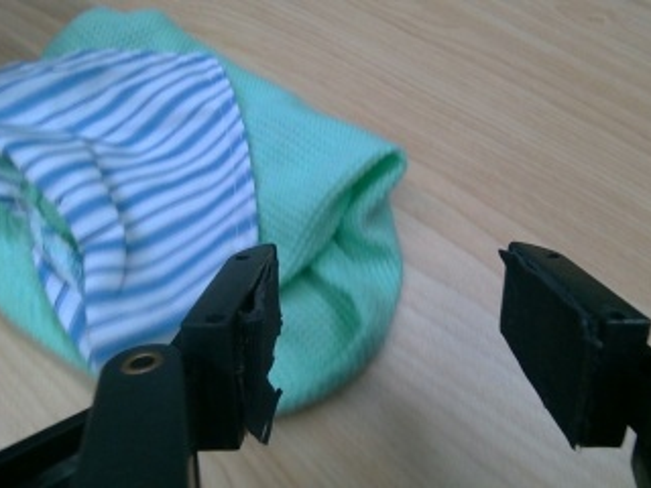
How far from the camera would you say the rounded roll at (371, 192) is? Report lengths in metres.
0.157m.

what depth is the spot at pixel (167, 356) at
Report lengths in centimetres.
Estimated at 6.8cm.

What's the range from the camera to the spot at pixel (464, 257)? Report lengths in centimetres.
16.5cm from the camera.

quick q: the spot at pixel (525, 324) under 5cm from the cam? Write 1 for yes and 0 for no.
0

